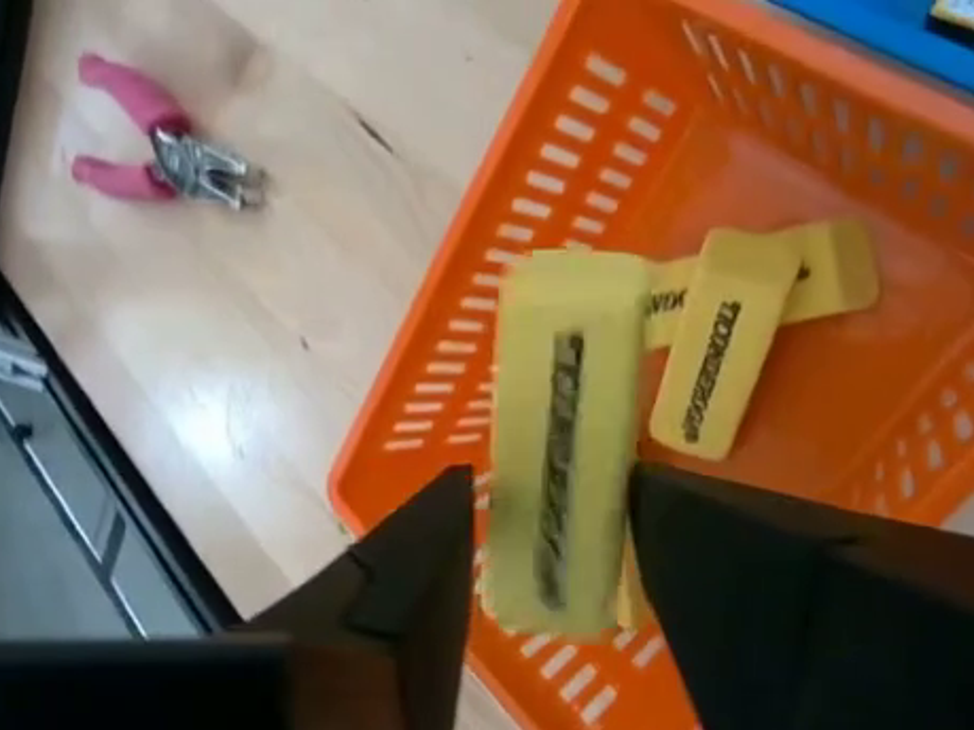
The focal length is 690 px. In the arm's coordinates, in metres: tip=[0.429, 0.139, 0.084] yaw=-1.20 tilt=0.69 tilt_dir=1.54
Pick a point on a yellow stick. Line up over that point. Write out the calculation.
Yellow stick: pixel (561, 467)
Spot straight below the gripper: (562, 496)
Error right in the image ≈ 0.003 m
Error up in the image ≈ 0.006 m
Image right, in the arm's axes = (cos(yaw), sin(yaw)) = (cos(-1.20), sin(-1.20)) = (0.362, -0.932)
Image up, in the arm's axes = (-sin(yaw), cos(yaw)) = (0.932, 0.362)
Move = error right · image right + error up · image up = 0.003 · (0.362, -0.932) + 0.006 · (0.932, 0.362) = (0.007, -0.001) m
Target = tip + move = (0.429, 0.139) + (0.007, -0.001) = (0.436, 0.138) m
Distance to move = √(0.007² + (-0.001)²) = 0.007 m
Lined up before the move (within 0.02 m)? 0.007 < 0.02, so yes
